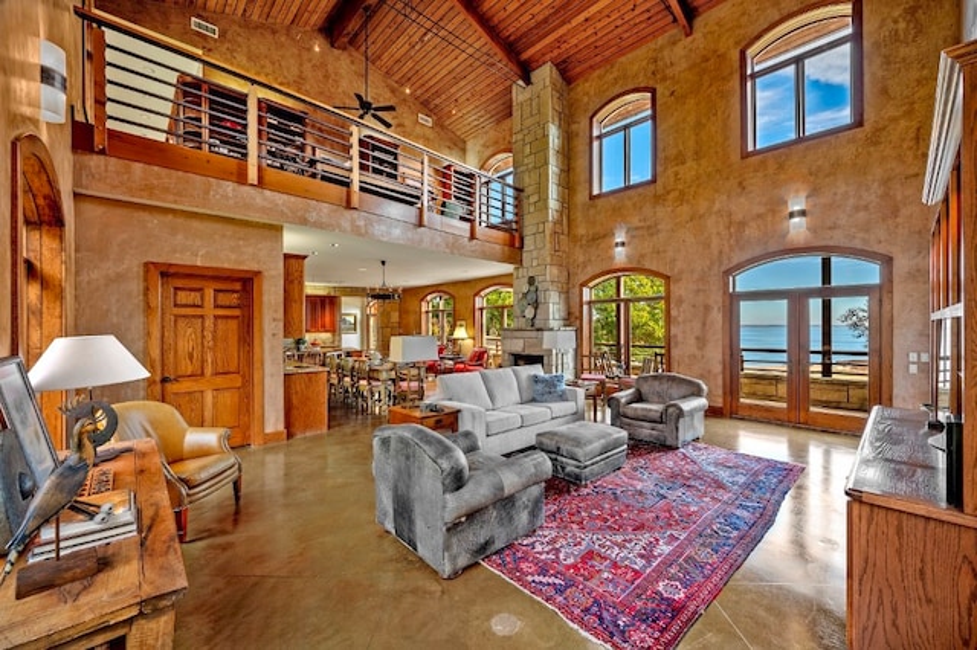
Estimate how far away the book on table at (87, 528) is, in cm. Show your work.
Endpoints: (29, 546), (137, 517)
Physical size ≈ 33.2 cm
Apparent size = √((137 - 29)² + (546 - 517)²) = 112 px
Focal length ≈ 440 px
Depth = focal length × physical size / apparent size = 440 × 33.2 / 112 = 130.4 cm
